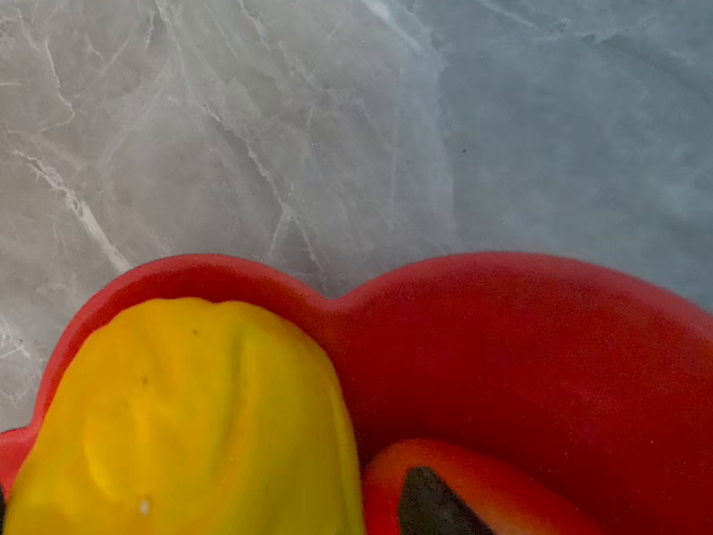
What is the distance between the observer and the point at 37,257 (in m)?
0.17

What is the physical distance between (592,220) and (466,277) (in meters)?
0.06

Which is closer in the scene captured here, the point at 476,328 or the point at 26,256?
the point at 476,328

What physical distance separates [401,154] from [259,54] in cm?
5.8

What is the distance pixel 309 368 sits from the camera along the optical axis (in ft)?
0.33

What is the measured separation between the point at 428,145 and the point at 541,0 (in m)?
0.05

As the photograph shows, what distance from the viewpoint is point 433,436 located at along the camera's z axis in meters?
0.13

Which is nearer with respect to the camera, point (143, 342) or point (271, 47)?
point (143, 342)

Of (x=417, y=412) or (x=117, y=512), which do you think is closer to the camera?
(x=117, y=512)

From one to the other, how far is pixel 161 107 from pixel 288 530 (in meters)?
0.14

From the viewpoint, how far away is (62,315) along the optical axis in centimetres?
16.8

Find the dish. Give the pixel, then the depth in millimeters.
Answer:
(584, 335), 107 millimeters

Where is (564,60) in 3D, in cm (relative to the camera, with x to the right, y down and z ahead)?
(5.4, -5.4, 15.2)

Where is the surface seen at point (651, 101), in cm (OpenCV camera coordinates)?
(7.2, -4.1, 15.0)

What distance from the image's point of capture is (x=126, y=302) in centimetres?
11.2

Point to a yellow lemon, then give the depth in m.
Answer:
(184,472), 0.077 m

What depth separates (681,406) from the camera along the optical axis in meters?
0.11

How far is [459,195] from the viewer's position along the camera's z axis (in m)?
0.15

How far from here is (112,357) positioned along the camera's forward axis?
9.0 cm
